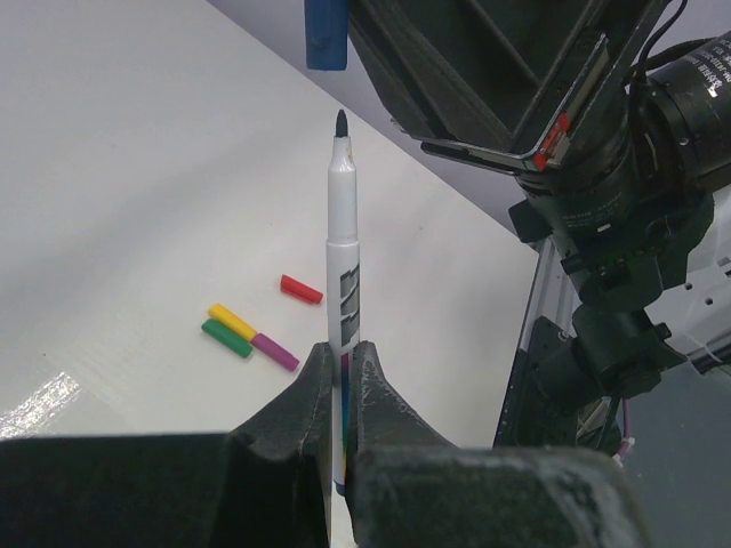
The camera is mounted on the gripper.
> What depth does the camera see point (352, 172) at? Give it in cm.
12.4
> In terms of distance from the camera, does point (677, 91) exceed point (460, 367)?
No.
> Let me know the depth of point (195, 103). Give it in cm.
51.0
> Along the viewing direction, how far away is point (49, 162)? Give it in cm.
37.2
